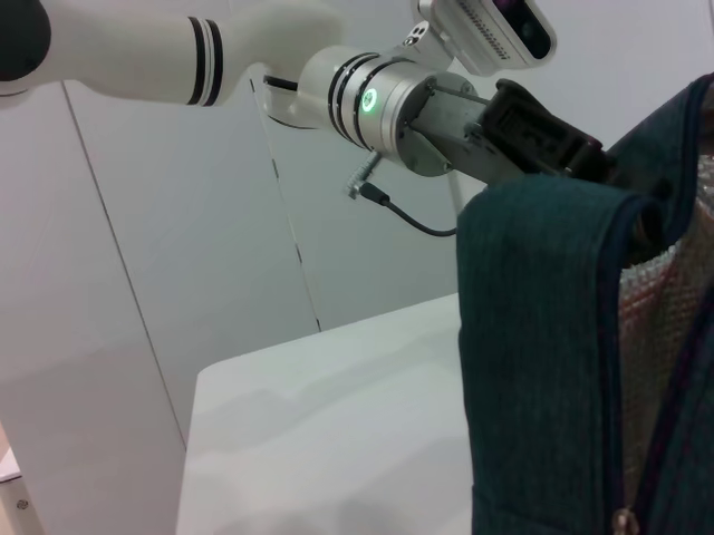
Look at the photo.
The depth of point (278, 494) is 487 mm.
The depth of point (645, 73) is 771 mm.
The depth of point (222, 181) is 1498 mm.
The depth of point (57, 54) is 420 mm.
